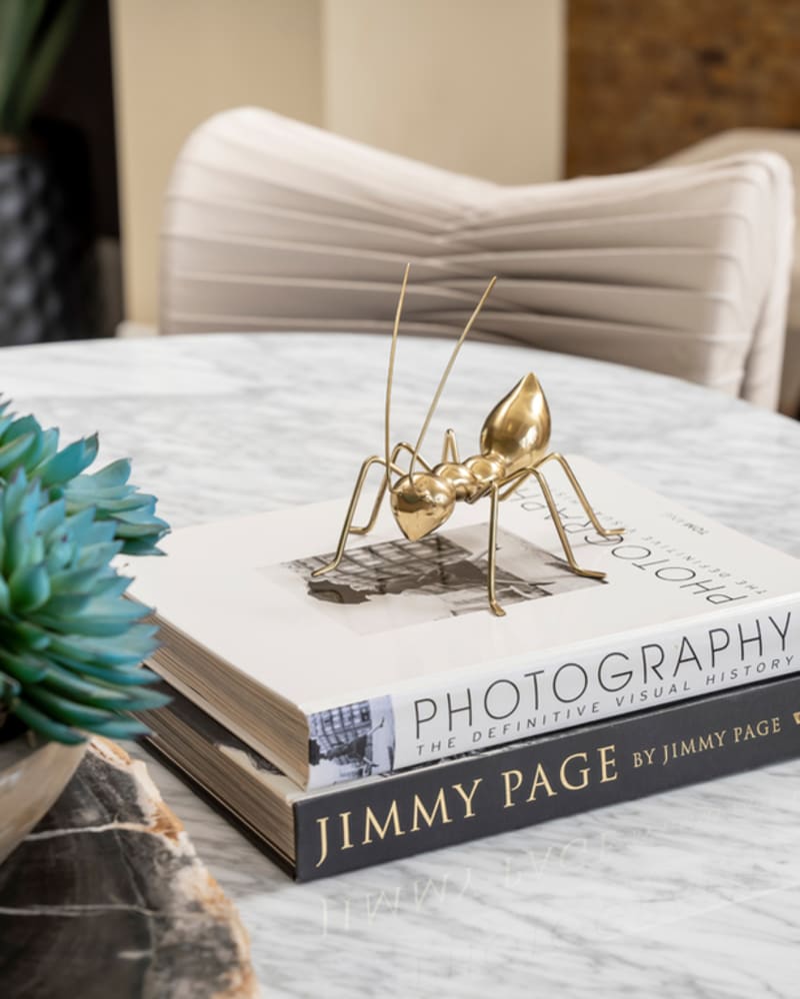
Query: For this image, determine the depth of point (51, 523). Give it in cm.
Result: Roughly 83.0 cm
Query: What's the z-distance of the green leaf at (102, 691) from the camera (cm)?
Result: Roughly 82.1 cm
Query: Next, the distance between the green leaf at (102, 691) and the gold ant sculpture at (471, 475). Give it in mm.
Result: Roughly 316 mm
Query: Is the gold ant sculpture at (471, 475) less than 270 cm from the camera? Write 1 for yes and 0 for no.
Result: 1
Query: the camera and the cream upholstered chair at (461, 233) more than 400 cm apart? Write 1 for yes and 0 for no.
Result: 0
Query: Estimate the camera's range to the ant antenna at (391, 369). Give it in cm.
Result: Roughly 105.4 cm
